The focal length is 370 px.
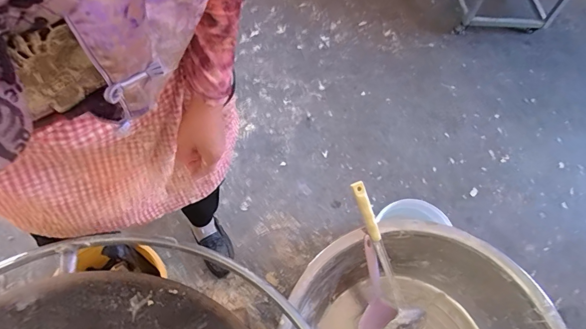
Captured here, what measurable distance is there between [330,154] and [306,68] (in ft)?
1.49

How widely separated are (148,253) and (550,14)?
186.4 cm

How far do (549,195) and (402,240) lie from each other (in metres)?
0.78

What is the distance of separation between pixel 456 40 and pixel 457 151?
2.075 feet

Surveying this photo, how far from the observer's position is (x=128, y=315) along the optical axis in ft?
1.67

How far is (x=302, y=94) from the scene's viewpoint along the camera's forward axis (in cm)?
147.6

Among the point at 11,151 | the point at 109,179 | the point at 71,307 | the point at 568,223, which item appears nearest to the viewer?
the point at 11,151

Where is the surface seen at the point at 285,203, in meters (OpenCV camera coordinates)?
(-0.023, 0.132, 1.238)

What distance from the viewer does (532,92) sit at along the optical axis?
1474mm

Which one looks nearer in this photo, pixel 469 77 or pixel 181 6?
pixel 181 6

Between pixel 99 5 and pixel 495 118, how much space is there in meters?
1.49

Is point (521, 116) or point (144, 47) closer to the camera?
point (144, 47)

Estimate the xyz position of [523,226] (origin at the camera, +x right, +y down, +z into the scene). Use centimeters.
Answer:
(75.0, 20.0, 117.1)

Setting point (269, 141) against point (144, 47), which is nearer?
point (144, 47)

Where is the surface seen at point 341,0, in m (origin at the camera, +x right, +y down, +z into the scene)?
(0.251, -0.843, 1.931)

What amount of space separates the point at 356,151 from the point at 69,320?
1.03 metres

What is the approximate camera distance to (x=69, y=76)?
10.11 inches

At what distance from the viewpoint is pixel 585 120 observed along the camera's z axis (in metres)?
1.34

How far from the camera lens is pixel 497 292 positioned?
0.76 metres

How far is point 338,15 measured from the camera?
179.4 centimetres

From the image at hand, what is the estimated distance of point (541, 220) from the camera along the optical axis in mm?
1185

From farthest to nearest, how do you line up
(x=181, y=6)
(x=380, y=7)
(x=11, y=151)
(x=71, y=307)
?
(x=380, y=7) → (x=71, y=307) → (x=181, y=6) → (x=11, y=151)

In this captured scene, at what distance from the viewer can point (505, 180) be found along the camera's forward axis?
1.27 meters
